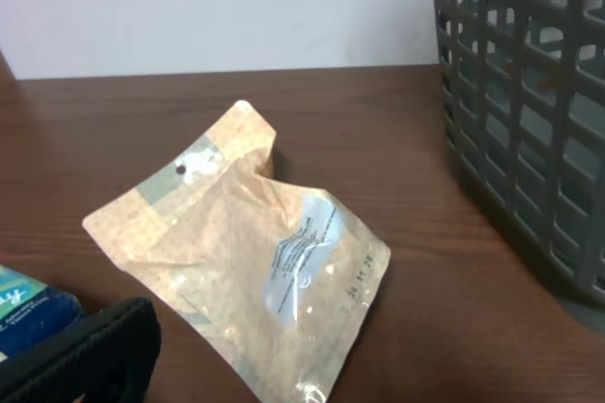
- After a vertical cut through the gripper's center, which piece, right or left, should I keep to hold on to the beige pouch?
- left
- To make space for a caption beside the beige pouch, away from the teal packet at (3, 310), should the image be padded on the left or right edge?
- right
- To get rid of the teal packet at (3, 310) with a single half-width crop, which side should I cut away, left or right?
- left
